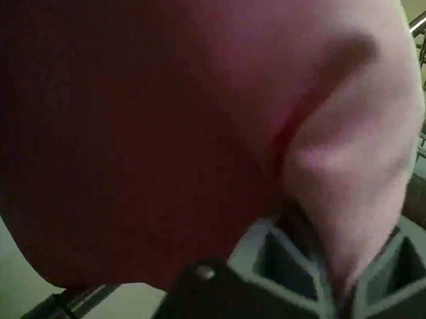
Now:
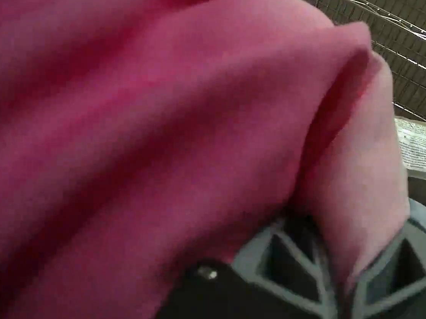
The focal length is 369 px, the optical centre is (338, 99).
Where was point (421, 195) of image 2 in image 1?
out of view
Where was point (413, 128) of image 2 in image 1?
out of view
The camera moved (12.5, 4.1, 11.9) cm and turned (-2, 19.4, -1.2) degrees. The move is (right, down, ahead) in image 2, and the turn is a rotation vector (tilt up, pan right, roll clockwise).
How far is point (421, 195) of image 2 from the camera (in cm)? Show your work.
Same point in image 1: out of view, so can't triangulate
Depth ~ 41.4 cm
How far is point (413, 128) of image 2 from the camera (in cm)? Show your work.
Same point in image 1: out of view, so can't triangulate
Depth ~ 42.4 cm
